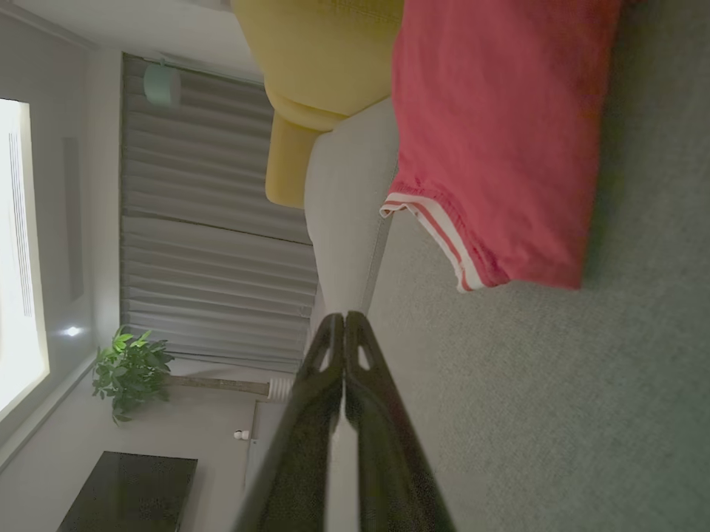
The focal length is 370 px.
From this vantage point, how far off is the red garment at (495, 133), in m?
The depth is 0.168 m.

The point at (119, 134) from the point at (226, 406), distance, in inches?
Straight line: 111.2 in.

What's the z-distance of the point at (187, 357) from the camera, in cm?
408.3 cm.

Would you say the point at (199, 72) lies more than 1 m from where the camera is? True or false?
true

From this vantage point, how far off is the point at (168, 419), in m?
I'd say 3.217 m.

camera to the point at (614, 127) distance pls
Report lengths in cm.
I'd say 15.5 cm.

